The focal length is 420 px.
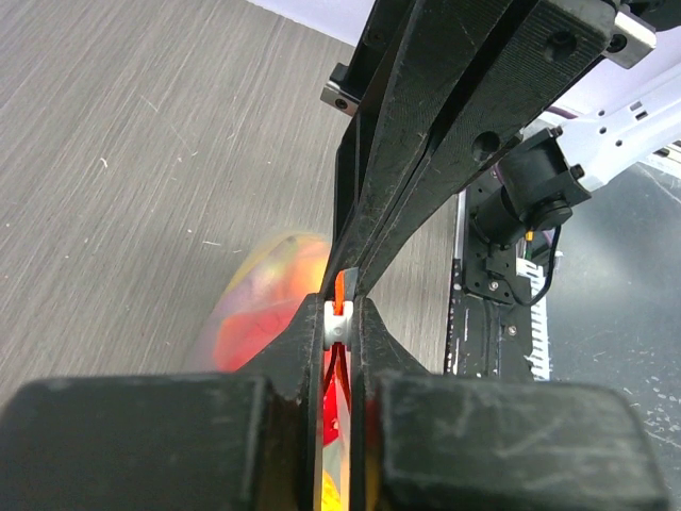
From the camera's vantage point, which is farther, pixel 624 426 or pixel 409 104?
pixel 409 104

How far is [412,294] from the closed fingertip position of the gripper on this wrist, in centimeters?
32.7

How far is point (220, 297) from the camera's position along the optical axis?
1.303 ft

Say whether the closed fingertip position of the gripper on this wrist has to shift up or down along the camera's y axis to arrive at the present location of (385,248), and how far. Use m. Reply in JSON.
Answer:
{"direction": "up", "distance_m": 0.020}

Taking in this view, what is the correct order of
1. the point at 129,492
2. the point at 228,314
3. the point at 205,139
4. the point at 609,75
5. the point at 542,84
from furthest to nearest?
the point at 609,75 → the point at 205,139 → the point at 228,314 → the point at 542,84 → the point at 129,492

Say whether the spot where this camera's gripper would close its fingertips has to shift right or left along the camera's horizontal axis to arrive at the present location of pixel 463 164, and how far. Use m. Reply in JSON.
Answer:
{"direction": "right", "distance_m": 0.041}

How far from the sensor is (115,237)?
0.391 m

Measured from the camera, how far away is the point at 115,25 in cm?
49.6

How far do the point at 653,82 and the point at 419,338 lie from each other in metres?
0.317

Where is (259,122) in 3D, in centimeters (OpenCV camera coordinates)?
(-9.8, -16.2, 50.0)

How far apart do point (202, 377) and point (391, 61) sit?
0.440 feet

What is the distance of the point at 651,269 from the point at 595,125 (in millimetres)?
336

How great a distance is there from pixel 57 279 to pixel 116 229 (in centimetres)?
6.6

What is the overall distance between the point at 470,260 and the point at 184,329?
327mm

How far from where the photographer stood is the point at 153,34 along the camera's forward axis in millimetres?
508

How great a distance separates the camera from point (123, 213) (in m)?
0.403

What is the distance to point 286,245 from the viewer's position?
43.7cm

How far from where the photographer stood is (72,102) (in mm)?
436

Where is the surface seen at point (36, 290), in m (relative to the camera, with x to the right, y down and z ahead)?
(-0.259, 0.028, 0.352)

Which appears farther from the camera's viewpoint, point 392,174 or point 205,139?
point 205,139

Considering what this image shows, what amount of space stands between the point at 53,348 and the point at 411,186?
341 mm

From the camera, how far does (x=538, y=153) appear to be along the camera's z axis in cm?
41.5

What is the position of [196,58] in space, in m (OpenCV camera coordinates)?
(-0.179, -0.247, 0.513)

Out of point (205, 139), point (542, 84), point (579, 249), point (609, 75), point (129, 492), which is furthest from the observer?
point (609, 75)

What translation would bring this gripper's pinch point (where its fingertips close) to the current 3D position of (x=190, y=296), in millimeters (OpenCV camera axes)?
(-138, 19, 240)

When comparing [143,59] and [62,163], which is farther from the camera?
[143,59]

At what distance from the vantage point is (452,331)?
0.461 m
